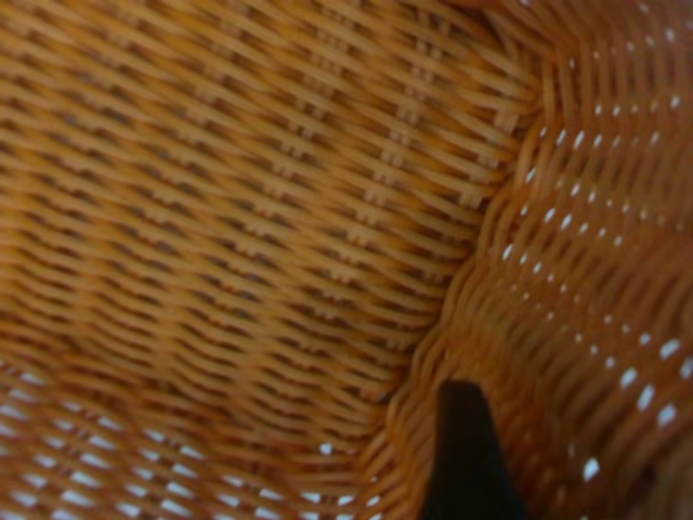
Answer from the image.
If you stretched a string from point x=504, y=51 straight to point x=391, y=245, how long would it be? (Unit: cm) Round it. Digits only. Answer: 5
Give an estimate of the distance between point x=444, y=85 and point x=364, y=330. (Unit: cm) Round it. Digits only. Answer: 7
When you look at this picture and think about how far things are from the camera, which would you say is nearer, point x=364, y=330 or point x=392, y=17? Answer: point x=392, y=17
Tell me the distance from the viewpoint to point x=391, y=245. (Unit: cm) Round it. Digits only. Answer: 17
Can you measure point x=392, y=17 to point x=348, y=30? (Unit: cm) Round it. Digits only. Answer: 1
How far away does point x=513, y=47 sit from the point where this was shot? (Unit: cm) Round it. Digits only. Answer: 16
I'd like the distance from the camera to point x=504, y=51. (Unit: cm) Round it. Digits only. Answer: 16
What's the depth to point x=348, y=30? (Unit: cm) Round it. Digits only. Answer: 16
